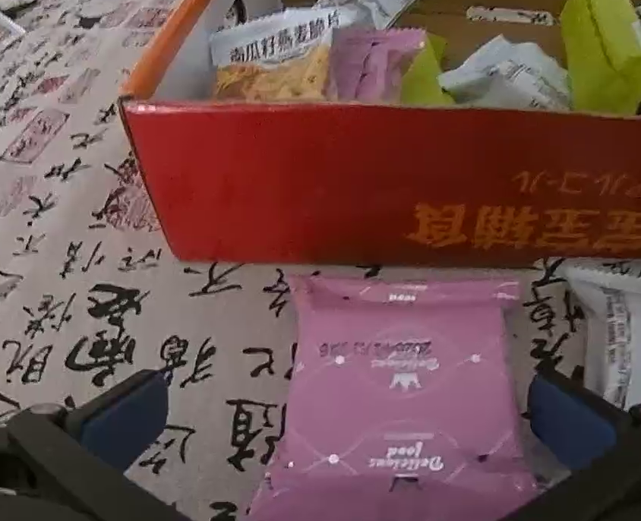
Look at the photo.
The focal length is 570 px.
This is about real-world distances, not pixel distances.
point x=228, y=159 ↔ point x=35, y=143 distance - 164 mm.
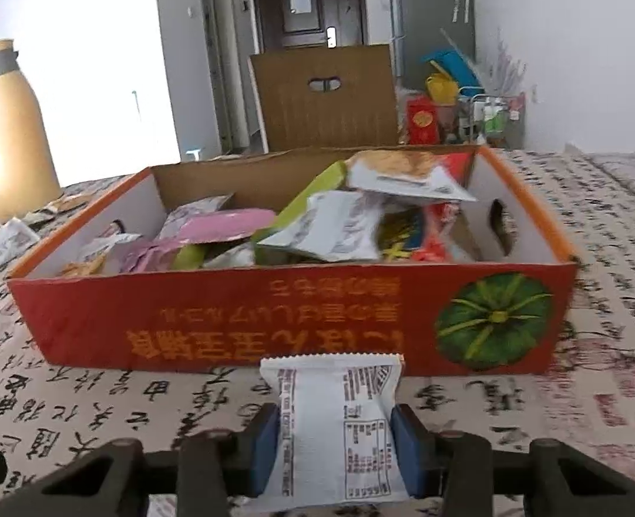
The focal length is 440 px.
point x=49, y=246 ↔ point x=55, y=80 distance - 3085 mm.
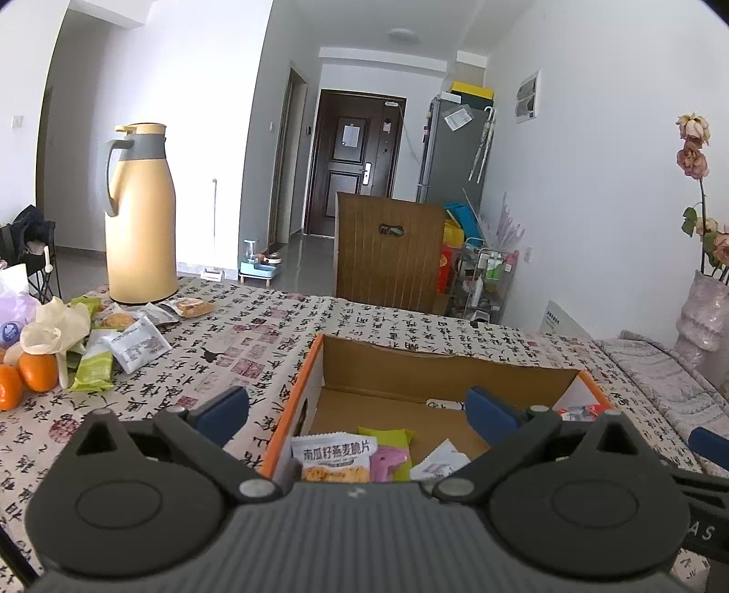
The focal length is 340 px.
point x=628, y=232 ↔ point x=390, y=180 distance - 3877 mm.
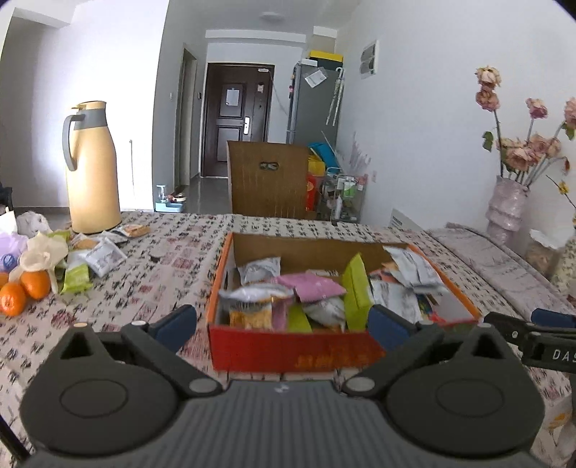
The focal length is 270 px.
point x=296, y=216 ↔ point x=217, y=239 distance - 776 mm.
